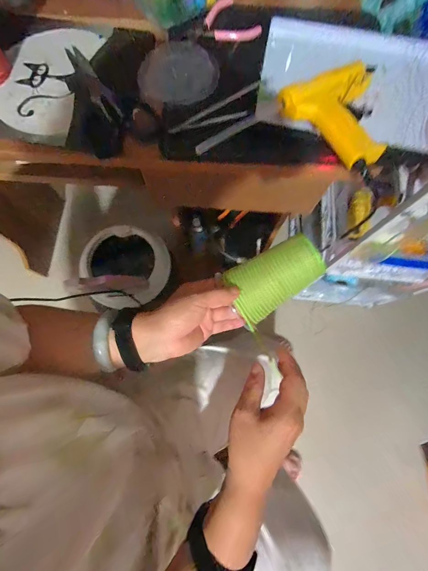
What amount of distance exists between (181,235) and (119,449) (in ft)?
1.990

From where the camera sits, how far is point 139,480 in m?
0.301

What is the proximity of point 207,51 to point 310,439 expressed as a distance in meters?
1.308

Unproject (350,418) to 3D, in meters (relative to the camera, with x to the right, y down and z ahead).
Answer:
(0.569, 0.556, 1.077)

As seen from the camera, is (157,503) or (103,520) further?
(157,503)

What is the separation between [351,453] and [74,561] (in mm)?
1182

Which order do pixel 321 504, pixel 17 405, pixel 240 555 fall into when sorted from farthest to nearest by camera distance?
pixel 321 504 → pixel 240 555 → pixel 17 405

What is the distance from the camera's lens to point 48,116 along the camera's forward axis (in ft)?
1.050

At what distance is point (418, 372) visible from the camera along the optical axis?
1.023 metres

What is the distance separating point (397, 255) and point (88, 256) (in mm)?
794

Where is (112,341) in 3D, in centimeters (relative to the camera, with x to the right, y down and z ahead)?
(-11.4, 6.3, 29.2)

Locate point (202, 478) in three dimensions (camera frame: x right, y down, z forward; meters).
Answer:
(-0.018, 0.299, 0.400)

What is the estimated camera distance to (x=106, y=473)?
0.839 feet

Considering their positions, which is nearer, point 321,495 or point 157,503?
point 157,503

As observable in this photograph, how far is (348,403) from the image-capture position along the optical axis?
110.8 cm

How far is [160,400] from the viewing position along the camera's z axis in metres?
0.389

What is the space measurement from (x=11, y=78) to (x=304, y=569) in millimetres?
805

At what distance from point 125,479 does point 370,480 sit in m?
1.090

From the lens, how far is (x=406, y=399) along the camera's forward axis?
1.003 m

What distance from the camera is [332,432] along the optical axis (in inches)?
42.63

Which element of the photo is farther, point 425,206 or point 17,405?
point 425,206

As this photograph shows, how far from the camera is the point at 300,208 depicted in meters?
0.423

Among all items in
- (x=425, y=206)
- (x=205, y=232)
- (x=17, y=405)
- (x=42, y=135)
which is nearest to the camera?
(x=17, y=405)
